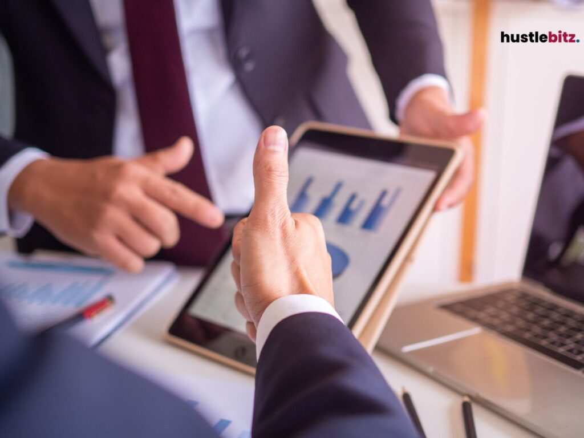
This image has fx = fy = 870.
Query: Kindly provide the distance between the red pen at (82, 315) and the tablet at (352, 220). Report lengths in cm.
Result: about 27.0 cm
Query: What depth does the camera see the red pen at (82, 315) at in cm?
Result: about 82.3 cm
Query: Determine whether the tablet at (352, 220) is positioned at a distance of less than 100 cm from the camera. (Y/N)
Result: Y
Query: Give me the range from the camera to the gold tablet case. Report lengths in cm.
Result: about 72.6 cm
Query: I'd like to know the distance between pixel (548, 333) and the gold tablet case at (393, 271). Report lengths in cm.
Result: about 15.1 cm
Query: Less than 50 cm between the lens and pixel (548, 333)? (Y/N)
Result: N
